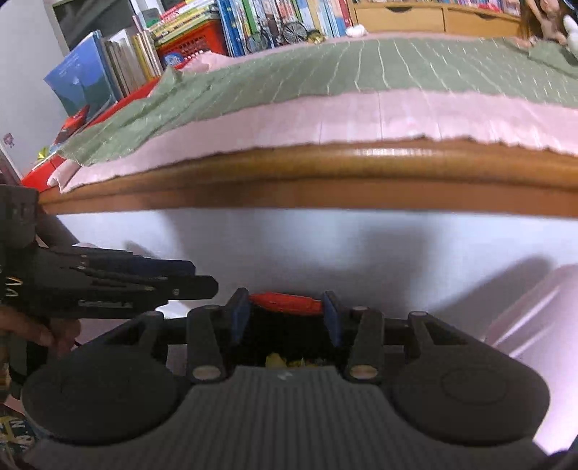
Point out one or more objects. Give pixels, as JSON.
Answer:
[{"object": "red strip", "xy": [289, 303]}]

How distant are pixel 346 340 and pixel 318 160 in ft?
0.413

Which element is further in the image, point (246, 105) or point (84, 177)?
point (84, 177)

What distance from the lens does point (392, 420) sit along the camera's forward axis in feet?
0.127

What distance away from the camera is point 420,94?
18.7 centimetres

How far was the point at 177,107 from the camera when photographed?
35.6 cm

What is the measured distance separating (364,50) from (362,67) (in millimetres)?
118

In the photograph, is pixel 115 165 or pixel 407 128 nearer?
pixel 407 128

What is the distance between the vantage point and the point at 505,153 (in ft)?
0.412

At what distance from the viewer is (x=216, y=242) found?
35.3 centimetres

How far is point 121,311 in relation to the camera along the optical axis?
135 millimetres

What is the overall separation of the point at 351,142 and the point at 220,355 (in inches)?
6.00

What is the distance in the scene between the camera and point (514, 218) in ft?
0.609

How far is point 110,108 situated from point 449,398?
0.623 meters

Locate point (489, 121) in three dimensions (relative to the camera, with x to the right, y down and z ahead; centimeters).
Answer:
(14.6, -7.7, 13.9)

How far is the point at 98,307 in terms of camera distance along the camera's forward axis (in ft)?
0.413

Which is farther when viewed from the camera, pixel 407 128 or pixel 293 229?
pixel 293 229

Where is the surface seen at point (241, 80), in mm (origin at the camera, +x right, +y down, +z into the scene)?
(-68, -225, 356)
